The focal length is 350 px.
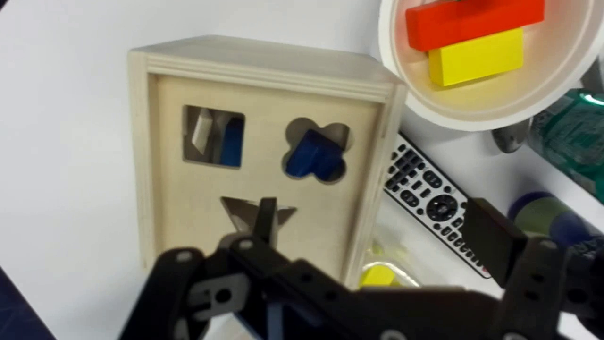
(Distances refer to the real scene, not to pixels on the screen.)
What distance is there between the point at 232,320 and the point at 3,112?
326 mm

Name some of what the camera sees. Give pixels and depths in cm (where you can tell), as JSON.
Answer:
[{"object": "toy box", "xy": [264, 141], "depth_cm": 19.3}, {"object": "remote", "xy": [442, 207], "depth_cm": 33.1}, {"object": "blue block", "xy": [313, 156]}]

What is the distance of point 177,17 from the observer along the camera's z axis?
0.952ft

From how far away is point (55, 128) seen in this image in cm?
33.5

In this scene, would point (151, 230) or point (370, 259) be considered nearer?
point (151, 230)

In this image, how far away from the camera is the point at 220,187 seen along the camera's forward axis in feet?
0.68

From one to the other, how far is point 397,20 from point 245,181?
173 mm

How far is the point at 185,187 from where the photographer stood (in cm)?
20.7

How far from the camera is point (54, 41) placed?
0.990 ft

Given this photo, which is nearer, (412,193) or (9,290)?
(412,193)

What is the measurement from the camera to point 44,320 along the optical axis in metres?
0.44

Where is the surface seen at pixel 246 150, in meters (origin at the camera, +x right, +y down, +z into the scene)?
(-0.033, -0.011, 0.196)

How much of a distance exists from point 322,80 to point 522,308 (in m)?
0.12

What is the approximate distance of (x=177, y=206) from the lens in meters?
0.21

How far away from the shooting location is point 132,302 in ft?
1.39

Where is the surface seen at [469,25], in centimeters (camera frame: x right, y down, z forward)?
(11.8, -10.4, 24.8)

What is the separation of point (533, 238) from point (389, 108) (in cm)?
8.5

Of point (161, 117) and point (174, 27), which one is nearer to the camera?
point (161, 117)
